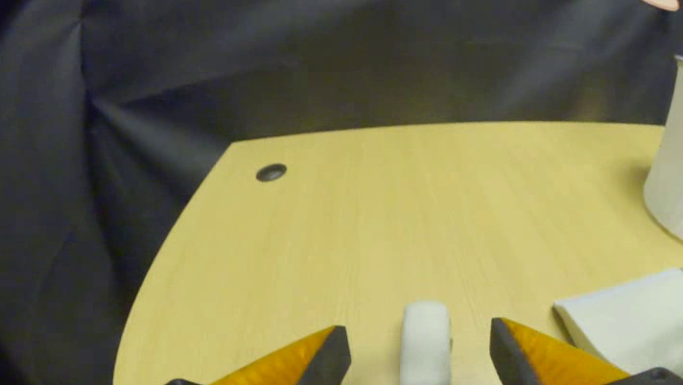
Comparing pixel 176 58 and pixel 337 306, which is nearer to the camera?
pixel 337 306

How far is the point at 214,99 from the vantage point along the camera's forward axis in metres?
0.515

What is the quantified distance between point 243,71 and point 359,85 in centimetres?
20.4

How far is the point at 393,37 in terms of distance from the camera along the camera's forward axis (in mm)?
407

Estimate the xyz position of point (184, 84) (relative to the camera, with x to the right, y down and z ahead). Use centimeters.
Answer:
(-30.8, -22.2, 49.3)

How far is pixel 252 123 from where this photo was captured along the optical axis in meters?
0.546

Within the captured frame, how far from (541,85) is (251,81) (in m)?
0.502

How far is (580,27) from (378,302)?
56.1 cm

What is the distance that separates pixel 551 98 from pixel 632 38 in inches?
9.26

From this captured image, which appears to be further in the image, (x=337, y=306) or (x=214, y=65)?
(x=214, y=65)

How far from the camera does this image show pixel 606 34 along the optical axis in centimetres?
31.1

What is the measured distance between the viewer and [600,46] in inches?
13.08

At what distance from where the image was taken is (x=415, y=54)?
42.1 centimetres

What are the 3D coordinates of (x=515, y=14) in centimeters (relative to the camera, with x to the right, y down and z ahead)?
(24.7, -31.7, 34.2)

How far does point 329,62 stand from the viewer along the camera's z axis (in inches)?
17.69

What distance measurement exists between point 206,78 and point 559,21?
0.611 metres

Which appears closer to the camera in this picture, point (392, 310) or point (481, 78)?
point (392, 310)

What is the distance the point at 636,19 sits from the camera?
26.6cm

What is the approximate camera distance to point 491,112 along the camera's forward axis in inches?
18.58

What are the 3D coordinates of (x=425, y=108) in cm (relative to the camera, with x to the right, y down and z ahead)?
(13.7, -16.3, 48.6)

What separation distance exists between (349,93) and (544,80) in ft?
1.113
